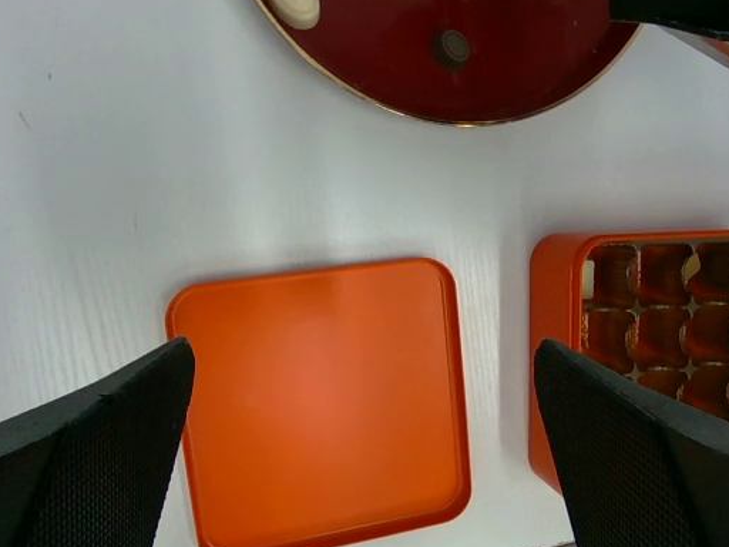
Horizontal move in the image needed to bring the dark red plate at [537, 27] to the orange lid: left.
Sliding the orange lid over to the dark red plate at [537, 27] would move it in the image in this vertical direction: up.
